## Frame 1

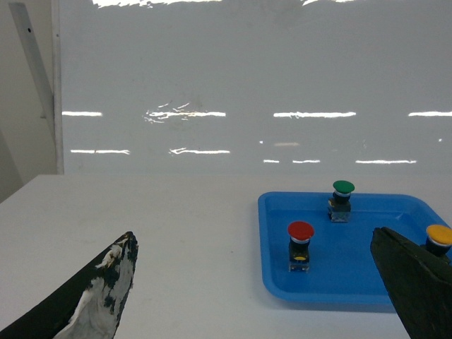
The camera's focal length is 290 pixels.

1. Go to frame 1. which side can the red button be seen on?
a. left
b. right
b
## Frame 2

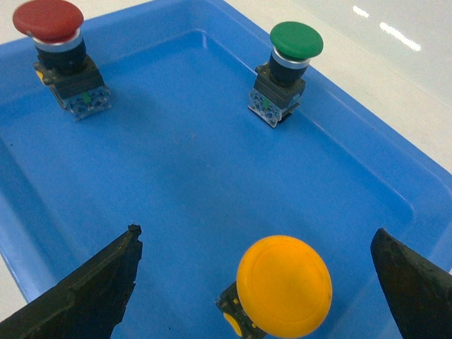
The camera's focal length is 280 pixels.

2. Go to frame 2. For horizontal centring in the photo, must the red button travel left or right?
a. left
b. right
b
